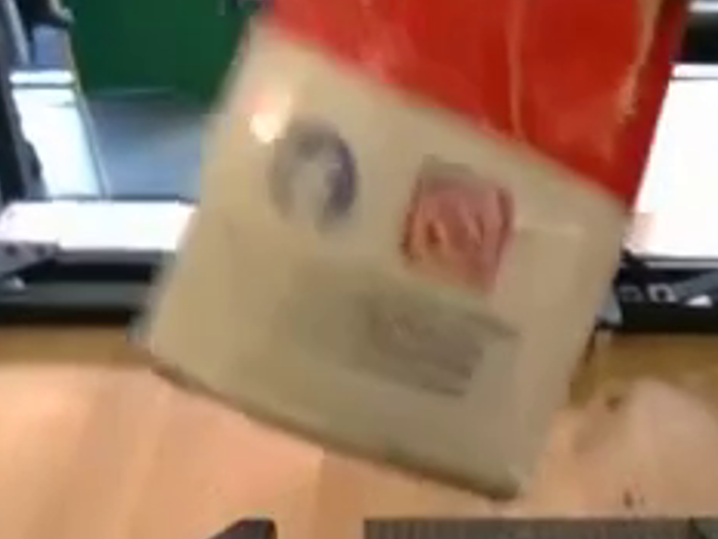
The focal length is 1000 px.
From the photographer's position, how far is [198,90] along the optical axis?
125.64 inches

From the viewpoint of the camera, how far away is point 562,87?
0.425ft

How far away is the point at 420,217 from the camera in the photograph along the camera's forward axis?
13.1 cm

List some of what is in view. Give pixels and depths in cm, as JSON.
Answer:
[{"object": "box", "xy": [448, 155], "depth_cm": 12.9}]

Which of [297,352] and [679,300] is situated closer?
[297,352]

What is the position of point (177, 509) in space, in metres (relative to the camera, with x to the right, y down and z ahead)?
(-0.095, 0.126, 0.514)

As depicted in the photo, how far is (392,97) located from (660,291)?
22.14 inches

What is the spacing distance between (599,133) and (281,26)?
0.044 meters

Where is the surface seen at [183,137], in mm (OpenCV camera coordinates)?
(-516, -382, 3017)

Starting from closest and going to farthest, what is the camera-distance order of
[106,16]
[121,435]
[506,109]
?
1. [506,109]
2. [121,435]
3. [106,16]

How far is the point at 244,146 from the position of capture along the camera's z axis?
0.136 metres

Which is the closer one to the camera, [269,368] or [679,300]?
[269,368]

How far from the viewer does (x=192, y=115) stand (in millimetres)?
3160

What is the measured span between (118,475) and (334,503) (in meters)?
0.121

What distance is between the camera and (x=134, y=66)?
10.347ft

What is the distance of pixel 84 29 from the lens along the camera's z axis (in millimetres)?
3086

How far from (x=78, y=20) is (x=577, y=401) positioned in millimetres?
2778

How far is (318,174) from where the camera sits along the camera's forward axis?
5.24 inches
